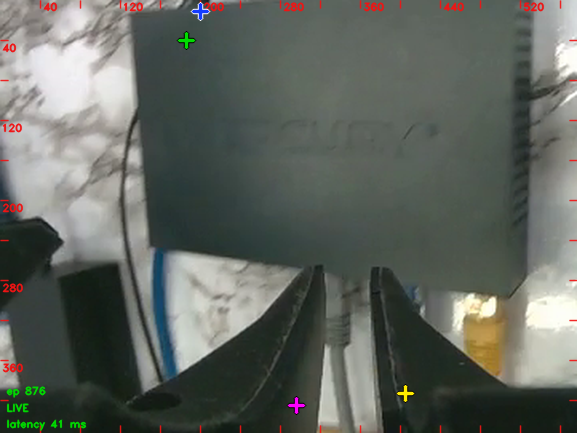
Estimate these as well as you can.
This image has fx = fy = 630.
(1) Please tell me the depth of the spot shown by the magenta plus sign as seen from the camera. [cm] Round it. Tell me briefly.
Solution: Looks like 10 cm.
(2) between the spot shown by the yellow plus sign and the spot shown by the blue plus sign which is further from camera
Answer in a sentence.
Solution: It would be the spot shown by the blue plus sign.
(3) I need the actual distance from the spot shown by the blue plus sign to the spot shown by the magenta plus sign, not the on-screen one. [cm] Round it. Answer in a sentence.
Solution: They're about 18 cm apart.
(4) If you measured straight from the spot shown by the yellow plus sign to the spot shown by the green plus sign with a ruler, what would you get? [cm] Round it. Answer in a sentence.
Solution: That's roughly 20 cm.
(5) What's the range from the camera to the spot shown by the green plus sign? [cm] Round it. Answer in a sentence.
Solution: I'd say 25 cm.
